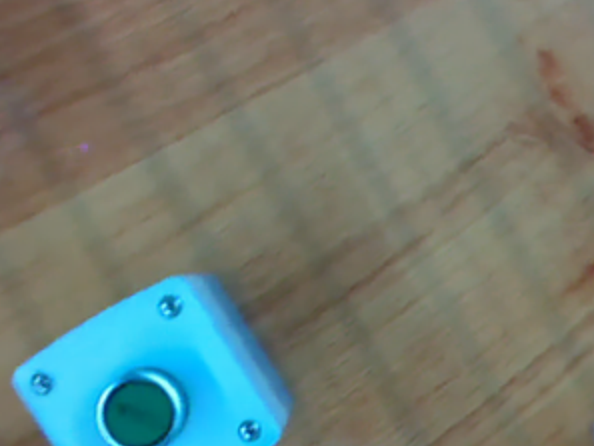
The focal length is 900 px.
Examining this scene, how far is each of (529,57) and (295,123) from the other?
0.345ft

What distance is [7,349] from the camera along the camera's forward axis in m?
0.411

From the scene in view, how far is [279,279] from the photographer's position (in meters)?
0.398

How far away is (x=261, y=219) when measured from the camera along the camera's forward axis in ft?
1.309

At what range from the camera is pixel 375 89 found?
39.4 centimetres

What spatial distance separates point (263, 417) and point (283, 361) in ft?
0.248

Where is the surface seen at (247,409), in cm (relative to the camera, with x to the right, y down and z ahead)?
(-1.8, 6.6, 32.2)

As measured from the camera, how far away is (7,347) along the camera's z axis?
411 millimetres

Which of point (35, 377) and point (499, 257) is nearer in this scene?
point (35, 377)

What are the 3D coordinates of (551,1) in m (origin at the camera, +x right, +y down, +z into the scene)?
(0.109, -0.095, 0.386)

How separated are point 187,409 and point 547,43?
0.703 feet

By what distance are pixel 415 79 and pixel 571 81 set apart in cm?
6.7

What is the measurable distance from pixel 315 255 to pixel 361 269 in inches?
0.83

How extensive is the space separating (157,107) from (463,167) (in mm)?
135

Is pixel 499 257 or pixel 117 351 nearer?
pixel 117 351

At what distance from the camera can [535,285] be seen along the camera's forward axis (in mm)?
385

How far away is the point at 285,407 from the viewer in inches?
14.11

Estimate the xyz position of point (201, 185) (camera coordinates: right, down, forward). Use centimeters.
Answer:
(-4.1, -1.6, 40.2)

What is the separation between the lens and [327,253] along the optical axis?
0.395 metres

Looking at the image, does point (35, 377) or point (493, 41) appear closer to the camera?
point (35, 377)

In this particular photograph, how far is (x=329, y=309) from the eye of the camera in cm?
39.5
